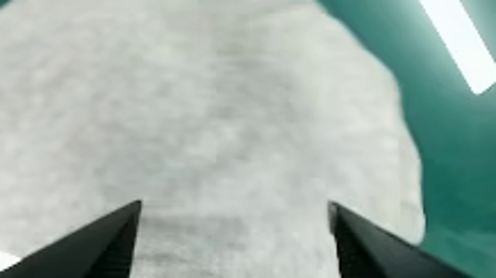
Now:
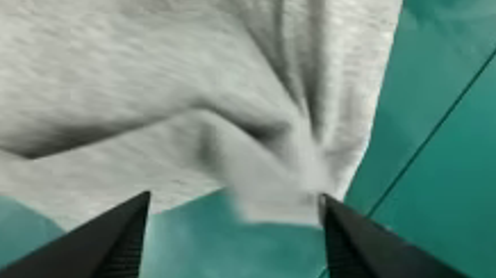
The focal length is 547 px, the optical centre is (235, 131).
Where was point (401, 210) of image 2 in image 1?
out of view
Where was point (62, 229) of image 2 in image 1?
out of view
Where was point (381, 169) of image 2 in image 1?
out of view
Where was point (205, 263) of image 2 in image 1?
out of view
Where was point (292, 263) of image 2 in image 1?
out of view
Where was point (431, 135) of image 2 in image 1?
out of view
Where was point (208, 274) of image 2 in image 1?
out of view
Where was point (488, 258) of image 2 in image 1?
out of view
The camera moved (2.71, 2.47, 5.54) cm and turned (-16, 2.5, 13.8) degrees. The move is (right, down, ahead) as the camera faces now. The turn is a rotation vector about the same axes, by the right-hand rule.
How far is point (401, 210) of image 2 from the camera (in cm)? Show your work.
Match in image 1: out of view, so can't triangulate
Depth ≈ 40.8 cm
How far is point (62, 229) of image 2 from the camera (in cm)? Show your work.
Match in image 1: out of view, so can't triangulate
Depth ≈ 32.8 cm
